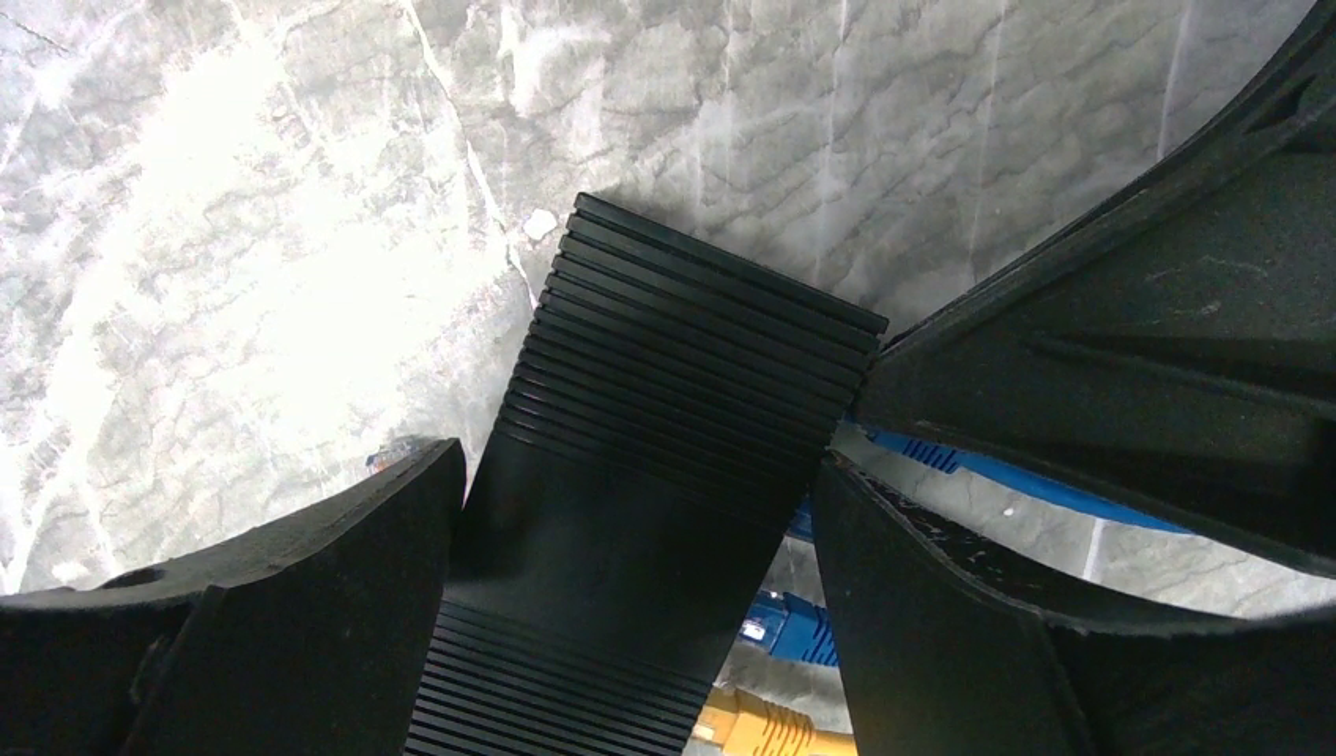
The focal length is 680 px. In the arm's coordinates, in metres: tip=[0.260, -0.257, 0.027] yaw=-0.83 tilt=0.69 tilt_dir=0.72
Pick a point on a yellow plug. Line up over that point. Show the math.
Yellow plug: at (749, 725)
Spot straight below the gripper: (638, 461)
Offset right in the picture ~ 0.029 m
Offset up in the picture ~ -0.071 m
Picture right, in the arm's axes = (cos(yaw), sin(yaw)) = (cos(-0.83), sin(-0.83)) = (0.675, -0.738)
Picture up, in the arm's axes = (-sin(yaw), cos(yaw)) = (0.738, 0.675)
Move = offset right * picture right + offset up * picture up = 0.029 * (0.675, -0.738) + (-0.071) * (0.738, 0.675) = (-0.033, -0.069) m
New position = tip + move = (0.260, -0.257) + (-0.033, -0.069) = (0.227, -0.326) m
Distance to move = sqrt((-0.033)**2 + (-0.069)**2) = 0.076 m
Lined up before the move (within 0.02 m)? 0.076 >= 0.02, so no
